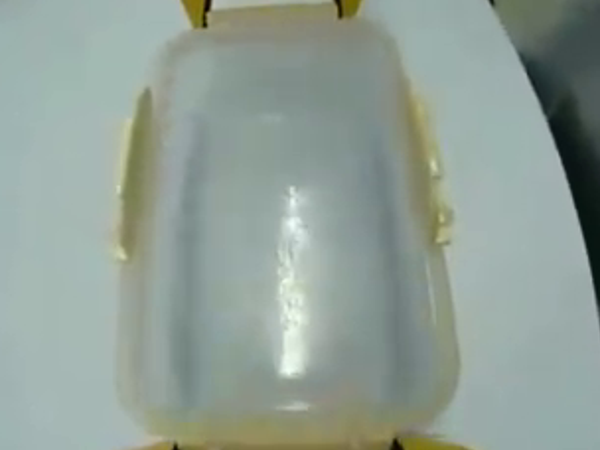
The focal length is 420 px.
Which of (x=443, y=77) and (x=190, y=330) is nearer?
(x=190, y=330)

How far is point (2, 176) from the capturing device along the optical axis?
0.232 meters

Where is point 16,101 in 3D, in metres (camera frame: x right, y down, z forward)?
(-0.218, -0.100, 0.261)

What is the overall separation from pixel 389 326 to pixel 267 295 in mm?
59

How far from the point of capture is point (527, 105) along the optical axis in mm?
247

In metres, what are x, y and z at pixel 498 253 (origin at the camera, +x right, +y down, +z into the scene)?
(0.106, 0.014, 0.205)

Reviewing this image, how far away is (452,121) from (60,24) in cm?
33.1

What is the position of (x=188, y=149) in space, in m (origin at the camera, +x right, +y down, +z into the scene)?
(-0.063, -0.044, 0.230)

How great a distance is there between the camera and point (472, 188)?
0.725 ft

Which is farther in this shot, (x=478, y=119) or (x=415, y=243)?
(x=478, y=119)

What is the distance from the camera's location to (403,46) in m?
0.267

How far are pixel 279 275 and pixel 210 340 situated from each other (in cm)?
4.5

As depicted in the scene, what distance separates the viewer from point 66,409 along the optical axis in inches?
6.84

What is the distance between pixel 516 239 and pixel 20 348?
280mm

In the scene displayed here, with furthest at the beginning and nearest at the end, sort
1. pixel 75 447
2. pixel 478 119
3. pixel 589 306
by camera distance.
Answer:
pixel 478 119, pixel 589 306, pixel 75 447

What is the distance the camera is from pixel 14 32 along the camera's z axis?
302mm

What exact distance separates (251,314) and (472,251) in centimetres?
11.7

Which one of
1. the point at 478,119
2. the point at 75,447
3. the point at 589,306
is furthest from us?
the point at 478,119

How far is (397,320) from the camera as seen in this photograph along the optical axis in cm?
18.9

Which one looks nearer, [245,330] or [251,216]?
[245,330]

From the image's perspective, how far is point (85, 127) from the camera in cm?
24.4

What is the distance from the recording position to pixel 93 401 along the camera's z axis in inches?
6.94

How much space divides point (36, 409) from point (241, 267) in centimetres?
13.6
